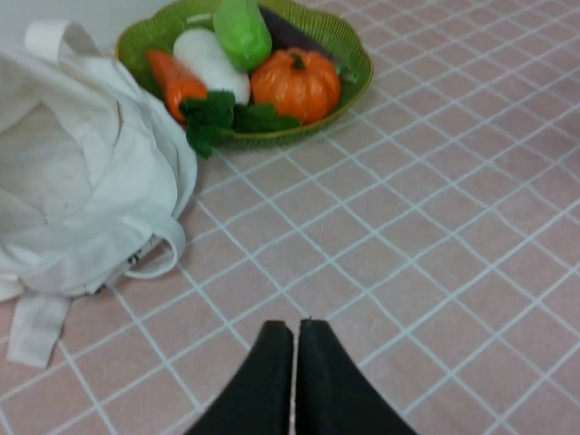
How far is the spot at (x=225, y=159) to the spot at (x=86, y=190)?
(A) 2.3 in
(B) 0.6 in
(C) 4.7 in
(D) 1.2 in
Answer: C
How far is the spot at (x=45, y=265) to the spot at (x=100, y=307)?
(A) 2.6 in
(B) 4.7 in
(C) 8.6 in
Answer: A
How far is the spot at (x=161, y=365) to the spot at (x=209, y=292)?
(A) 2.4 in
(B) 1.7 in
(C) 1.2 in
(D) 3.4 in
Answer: A
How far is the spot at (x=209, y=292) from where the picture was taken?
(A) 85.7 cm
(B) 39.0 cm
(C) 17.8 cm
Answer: B
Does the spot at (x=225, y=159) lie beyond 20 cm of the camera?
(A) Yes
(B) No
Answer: A
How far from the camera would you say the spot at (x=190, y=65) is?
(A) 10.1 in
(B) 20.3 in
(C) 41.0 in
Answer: B
